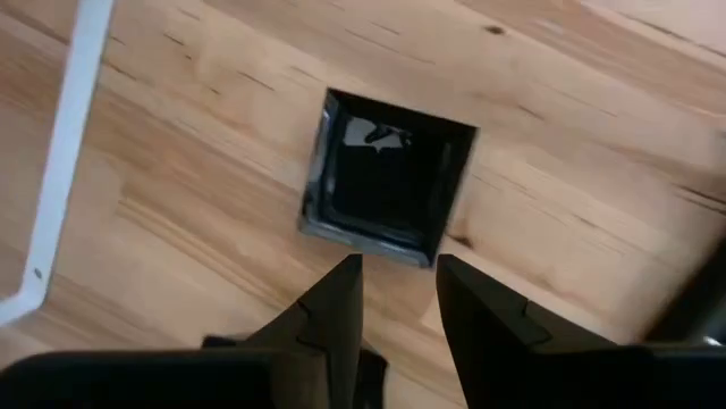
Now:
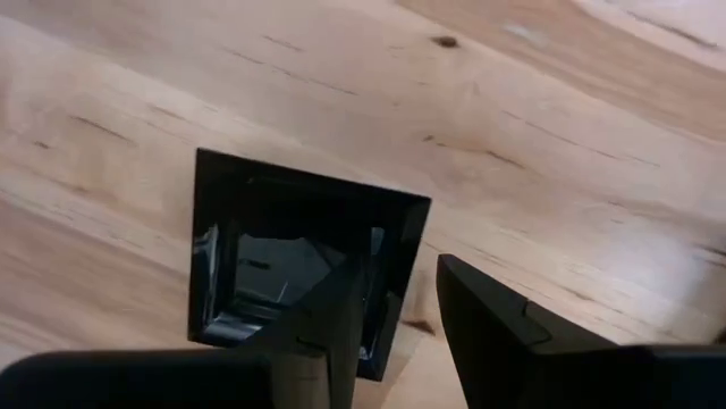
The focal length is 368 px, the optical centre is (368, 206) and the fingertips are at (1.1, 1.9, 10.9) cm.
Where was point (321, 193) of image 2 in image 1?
[403, 131]
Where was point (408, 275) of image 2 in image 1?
[453, 200]
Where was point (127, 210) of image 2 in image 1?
[263, 139]
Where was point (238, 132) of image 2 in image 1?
[348, 86]
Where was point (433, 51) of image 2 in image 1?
[485, 36]
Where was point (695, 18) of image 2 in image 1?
[667, 18]
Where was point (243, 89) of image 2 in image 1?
[355, 57]
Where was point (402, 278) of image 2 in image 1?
[449, 200]
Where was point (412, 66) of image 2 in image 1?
[470, 46]
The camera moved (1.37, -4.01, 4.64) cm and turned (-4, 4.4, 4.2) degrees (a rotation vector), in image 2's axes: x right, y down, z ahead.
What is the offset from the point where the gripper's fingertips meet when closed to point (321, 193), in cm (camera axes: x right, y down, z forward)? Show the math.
In image 1: (403, 131)
Lens distortion: small
With the camera's turn undone = (403, 131) rotated by (4, -4.4, -4.2) degrees = (368, 103)
Disparity in y = 103 - 193 = -90 px
Pixels from centre = 103 - 206 = -103 px
Depth = (focal length * move down - pixels from centre * move ahead) / disparity = (368 * (-4.01) - (-103) * 4.64) / (-90) = (-1475.68 - (-477.92)) / (-90) = -997.76 / (-90) = 11.1 cm
Right of the camera = (x - centre x) * depth / focal length = (321 - 368) * 11.1 / 368 = -1.4 cm
Down from the camera = (y - centre y) * depth / focal length = (193 - 206) * 11.1 / 368 = -0.4 cm
From the fingertips = (right, down, depth) - fingertips = (-1.4, -0.4, 11.1) - (1.1, 1.9, 10.9) = (-2.5, -2.3, 0.2) cm
Would closing now pinch that exact spot? no
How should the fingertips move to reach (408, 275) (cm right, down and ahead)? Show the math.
In image 1: (453, 200)
Lens distortion: small
With the camera's turn undone = (453, 200) rotated by (4, -4.4, -4.2) degrees = (422, 169)
Disparity in y = 169 - 275 = -106 px
Pixels from centre = 169 - 206 = -37 px
Depth = (focal length * move down - pixels from centre * move ahead) / disparity = (368 * (-4.01) - (-37) * 4.64) / (-106) = (-1475.68 - (-171.68)) / (-106) = -1304 / (-106) = 12.3 cm
Right of the camera = (x - centre x) * depth / focal length = (408 - 368) * 12.3 / 368 = 1.3 cm
Down from the camera = (y - centre y) * depth / focal length = (275 - 206) * 12.3 / 368 = 2.3 cm
From the fingertips = (right, down, depth) - fingertips = (1.3, 2.3, 12.3) - (1.1, 1.9, 10.9) = (0.2, 0.4, 1.4) cm
Would closing now pinch that exact spot? maybe
